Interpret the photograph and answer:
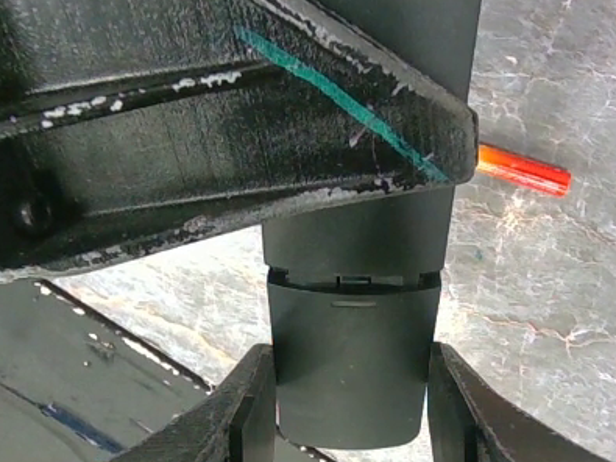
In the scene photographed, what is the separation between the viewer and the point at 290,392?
145mm

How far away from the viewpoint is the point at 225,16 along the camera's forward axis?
0.093m

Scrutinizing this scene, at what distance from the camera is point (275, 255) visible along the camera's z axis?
5.17 inches

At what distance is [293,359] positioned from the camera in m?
0.142

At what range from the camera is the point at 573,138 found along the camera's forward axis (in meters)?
0.240

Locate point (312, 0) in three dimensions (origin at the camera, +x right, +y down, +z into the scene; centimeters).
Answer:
(0.1, -3.5, 9.6)

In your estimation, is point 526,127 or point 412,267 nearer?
point 412,267

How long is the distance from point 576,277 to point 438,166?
0.178 meters

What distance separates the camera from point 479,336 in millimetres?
265

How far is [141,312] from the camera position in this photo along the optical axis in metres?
0.297

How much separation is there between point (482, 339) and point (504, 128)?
9.2cm

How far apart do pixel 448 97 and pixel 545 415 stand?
217 millimetres

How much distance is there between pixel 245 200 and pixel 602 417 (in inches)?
9.11

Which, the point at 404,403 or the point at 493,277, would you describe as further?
the point at 493,277

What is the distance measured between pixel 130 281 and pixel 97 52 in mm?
210

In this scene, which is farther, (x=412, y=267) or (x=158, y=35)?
(x=412, y=267)

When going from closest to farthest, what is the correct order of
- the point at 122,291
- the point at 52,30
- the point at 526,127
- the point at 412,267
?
the point at 52,30, the point at 412,267, the point at 526,127, the point at 122,291

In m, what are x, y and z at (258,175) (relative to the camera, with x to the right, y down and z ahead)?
(-0.008, -0.009, 0.105)

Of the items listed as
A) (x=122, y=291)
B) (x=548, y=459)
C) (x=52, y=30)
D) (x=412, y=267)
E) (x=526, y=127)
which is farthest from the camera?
(x=122, y=291)

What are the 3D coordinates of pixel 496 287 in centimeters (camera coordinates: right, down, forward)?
(8.2, 2.5, 25.9)

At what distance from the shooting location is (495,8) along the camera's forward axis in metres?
0.237

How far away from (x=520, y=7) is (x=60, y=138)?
0.629ft

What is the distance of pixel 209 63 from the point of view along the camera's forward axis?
0.317 feet
